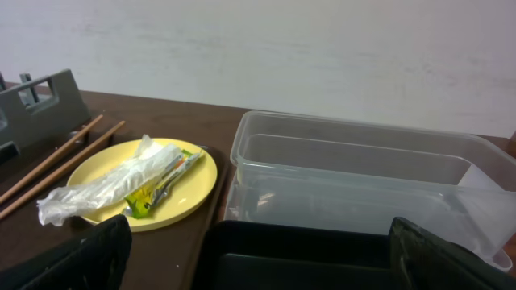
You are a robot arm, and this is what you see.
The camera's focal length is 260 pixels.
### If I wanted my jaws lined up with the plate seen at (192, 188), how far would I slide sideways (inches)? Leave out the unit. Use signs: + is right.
-3.5

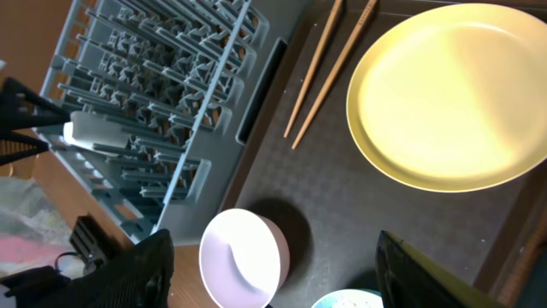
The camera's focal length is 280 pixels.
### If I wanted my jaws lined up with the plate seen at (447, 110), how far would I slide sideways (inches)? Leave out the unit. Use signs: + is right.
6.9

